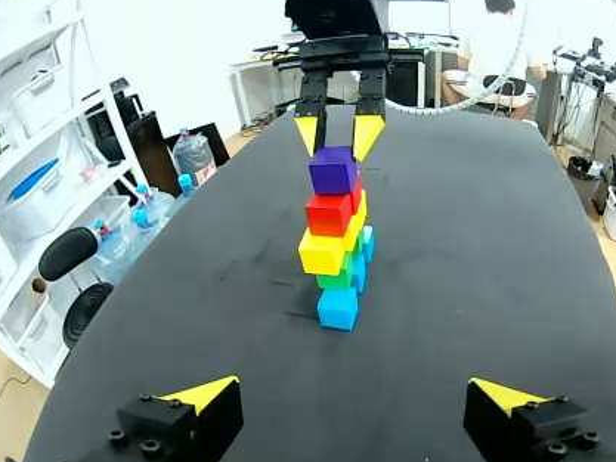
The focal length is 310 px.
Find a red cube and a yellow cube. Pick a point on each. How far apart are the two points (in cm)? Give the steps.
Red cube: pixel (330, 211), depth ~ 24.0 cm
Yellow cube: pixel (319, 251), depth ~ 25.2 cm
Offset in the image plane ~ 3.2 cm
Depth offset = 25.2 - 24.0 = 1.2 cm
Distance = sqrt(offset in the image plane**2 + depth offset**2) = sqrt(3.2**2 + 1.2**2) = 3.4 cm
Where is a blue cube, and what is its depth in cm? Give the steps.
Location: (336, 303)
Edges: (318, 308), (356, 308)
Size in the image = 356 - 318 = 38 px
Physical size ~ 3.5 cm
Distance from the camera = focal length * physical size / size in the image = 310 * 3.5 / 38 = 28.6 cm
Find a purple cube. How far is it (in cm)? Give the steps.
Location: (333, 167)
Edges: (310, 170), (356, 170)
Size in the image = 356 - 310 = 46 px
Physical size ~ 3.6 cm
Distance from the camera = focal length * physical size / size in the image = 310 * 3.6 / 46 = 24.3 cm
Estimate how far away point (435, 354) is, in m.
0.272
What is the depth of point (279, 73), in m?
2.921
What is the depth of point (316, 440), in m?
0.226
